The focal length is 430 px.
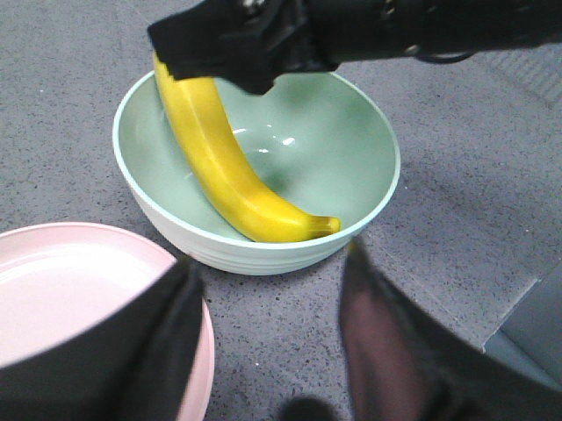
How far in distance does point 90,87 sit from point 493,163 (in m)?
0.432

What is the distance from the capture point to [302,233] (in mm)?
305

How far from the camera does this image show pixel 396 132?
0.477 meters

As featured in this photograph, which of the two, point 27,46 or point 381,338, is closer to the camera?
point 381,338

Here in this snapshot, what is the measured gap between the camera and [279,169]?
386mm

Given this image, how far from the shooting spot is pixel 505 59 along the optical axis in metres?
0.624

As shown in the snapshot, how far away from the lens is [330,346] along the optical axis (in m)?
0.303

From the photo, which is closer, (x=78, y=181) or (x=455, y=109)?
(x=78, y=181)

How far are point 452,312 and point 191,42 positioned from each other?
273mm

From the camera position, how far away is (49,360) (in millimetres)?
70

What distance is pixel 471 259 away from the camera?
0.375m

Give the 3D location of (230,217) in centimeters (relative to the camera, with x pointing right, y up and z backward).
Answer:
(-3.9, -2.0, -32.3)

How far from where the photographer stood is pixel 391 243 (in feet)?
1.218

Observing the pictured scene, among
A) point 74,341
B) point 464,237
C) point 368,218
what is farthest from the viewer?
point 464,237

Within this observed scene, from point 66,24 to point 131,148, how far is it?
31.6 centimetres

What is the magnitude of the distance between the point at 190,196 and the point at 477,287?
9.75 inches

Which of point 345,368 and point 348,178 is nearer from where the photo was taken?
point 345,368

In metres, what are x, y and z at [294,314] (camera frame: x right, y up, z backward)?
(0.009, -0.090, -0.315)

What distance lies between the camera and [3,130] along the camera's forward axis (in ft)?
1.281

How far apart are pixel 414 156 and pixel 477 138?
9.3 cm

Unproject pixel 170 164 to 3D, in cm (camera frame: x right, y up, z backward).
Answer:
(-9.1, 2.2, -35.4)

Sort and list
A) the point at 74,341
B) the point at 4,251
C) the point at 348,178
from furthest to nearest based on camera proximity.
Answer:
the point at 348,178, the point at 4,251, the point at 74,341

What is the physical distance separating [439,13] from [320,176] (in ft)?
0.675
